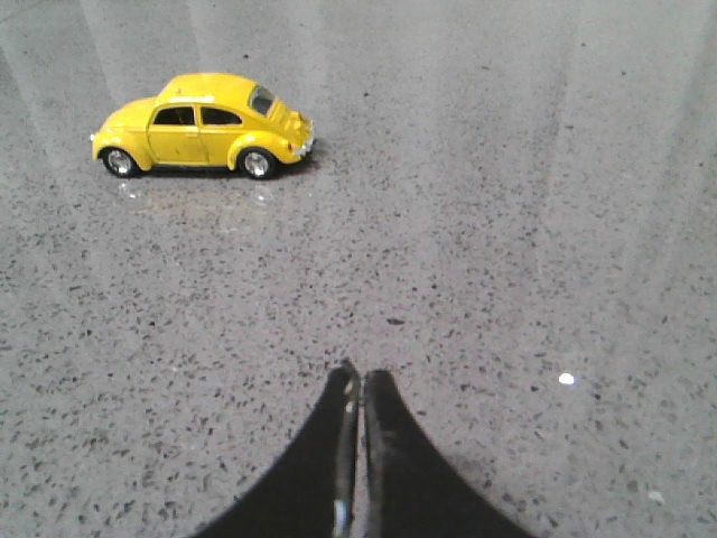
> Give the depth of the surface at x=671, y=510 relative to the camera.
Looks like 5.3 in.
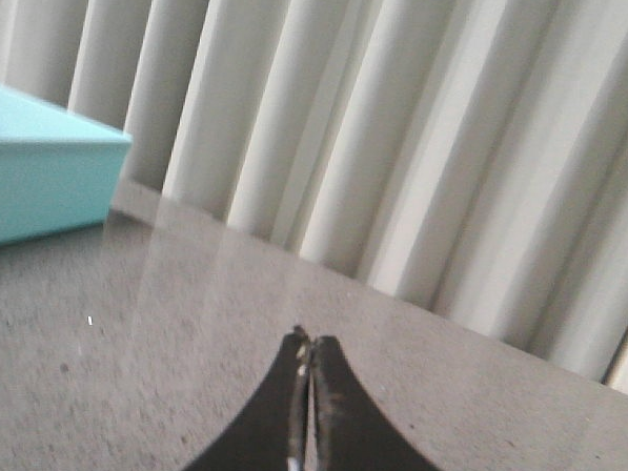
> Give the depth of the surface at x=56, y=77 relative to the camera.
Looks like 33.6 in.
